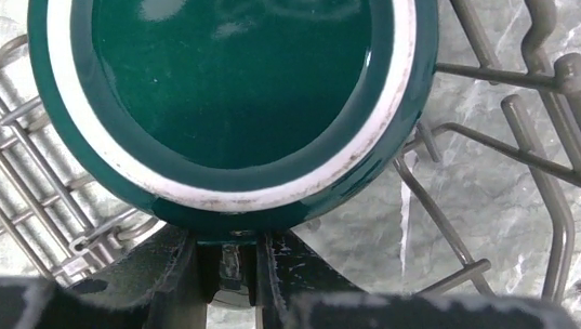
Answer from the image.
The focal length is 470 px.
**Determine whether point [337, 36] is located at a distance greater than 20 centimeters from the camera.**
nope

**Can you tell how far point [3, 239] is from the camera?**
The depth is 19.7 centimeters.

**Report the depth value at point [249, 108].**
Point [249, 108] sits about 9.8 centimeters away.

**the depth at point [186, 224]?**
About 10.1 centimeters.

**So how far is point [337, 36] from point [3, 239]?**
I get 18.0 centimeters.

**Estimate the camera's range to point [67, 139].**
Close to 9.4 centimeters.

